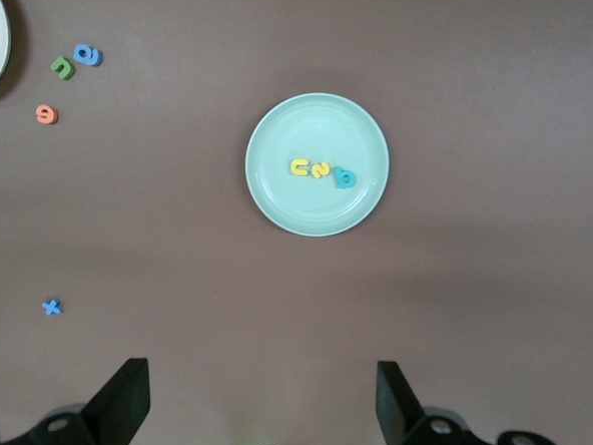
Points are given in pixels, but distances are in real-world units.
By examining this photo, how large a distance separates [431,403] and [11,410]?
74.4cm

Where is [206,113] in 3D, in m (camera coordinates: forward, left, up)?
(0.553, 0.128, 0.155)

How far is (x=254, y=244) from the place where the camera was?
1.956 feet

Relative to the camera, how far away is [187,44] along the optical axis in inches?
20.93

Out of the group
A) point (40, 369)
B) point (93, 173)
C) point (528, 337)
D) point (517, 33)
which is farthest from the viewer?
point (40, 369)

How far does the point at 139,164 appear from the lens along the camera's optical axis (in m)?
0.572

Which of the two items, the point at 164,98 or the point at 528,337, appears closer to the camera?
the point at 164,98

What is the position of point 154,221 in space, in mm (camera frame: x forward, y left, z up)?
(592, 218, 1)

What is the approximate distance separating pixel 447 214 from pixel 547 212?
0.147m

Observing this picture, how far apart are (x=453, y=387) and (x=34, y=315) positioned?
71.2 centimetres

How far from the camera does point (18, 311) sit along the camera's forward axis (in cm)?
63.6

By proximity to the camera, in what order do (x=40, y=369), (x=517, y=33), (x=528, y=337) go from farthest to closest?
(x=40, y=369)
(x=528, y=337)
(x=517, y=33)

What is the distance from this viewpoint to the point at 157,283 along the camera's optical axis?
61.6 cm

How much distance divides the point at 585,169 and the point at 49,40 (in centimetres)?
77.9

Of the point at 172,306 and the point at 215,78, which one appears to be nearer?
the point at 215,78

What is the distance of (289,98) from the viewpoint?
1.705 feet

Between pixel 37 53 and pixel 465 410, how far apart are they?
2.838 ft

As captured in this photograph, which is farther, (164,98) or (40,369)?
(40,369)

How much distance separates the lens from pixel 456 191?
569 mm

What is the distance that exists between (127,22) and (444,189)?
50.2 centimetres

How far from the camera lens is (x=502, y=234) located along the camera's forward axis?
581 millimetres

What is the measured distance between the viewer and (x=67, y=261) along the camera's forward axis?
61.2 cm

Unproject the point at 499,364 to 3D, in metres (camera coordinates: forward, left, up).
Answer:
(0.631, -0.333, -0.233)
